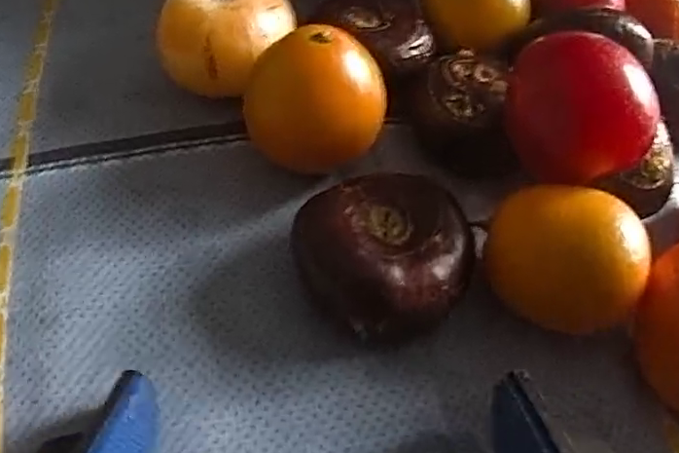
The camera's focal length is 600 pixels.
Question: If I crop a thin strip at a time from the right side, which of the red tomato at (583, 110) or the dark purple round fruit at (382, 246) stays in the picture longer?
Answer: the dark purple round fruit

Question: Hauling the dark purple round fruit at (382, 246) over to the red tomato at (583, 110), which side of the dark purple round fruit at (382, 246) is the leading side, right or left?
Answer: right

